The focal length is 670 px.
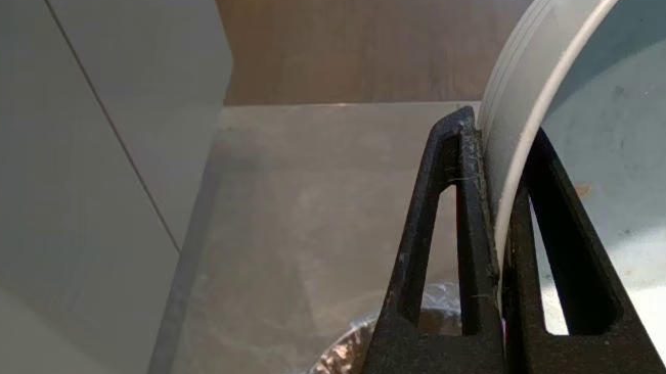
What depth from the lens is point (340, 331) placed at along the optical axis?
2.753ft

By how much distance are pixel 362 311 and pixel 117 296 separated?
303 millimetres

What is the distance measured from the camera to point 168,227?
797mm

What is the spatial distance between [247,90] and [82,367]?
0.63 metres

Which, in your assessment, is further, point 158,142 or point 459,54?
point 459,54

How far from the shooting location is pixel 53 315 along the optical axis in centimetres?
57.0

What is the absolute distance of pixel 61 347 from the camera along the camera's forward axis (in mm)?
583

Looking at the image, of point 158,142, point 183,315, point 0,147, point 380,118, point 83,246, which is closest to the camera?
point 0,147

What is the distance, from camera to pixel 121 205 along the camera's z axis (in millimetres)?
686

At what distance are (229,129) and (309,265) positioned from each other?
300 millimetres

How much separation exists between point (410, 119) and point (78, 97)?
56.9 cm

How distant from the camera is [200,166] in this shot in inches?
35.11

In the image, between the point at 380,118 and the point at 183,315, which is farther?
the point at 380,118

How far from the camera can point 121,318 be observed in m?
0.68

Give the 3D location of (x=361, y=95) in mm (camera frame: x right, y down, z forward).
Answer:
(51, -153, 1110)

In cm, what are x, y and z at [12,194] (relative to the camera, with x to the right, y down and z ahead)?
(-22.9, 0.5, 51.8)

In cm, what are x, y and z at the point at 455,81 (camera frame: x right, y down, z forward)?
(20.9, -17.9, 110.4)

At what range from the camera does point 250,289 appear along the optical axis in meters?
0.90

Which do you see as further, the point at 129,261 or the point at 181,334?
the point at 181,334

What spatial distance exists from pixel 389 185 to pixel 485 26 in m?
0.41

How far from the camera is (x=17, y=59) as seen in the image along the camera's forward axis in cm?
52.1

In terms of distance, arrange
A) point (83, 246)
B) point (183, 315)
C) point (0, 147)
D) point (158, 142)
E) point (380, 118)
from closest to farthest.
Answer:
point (0, 147)
point (83, 246)
point (158, 142)
point (183, 315)
point (380, 118)

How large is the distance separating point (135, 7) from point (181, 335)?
1.321 feet
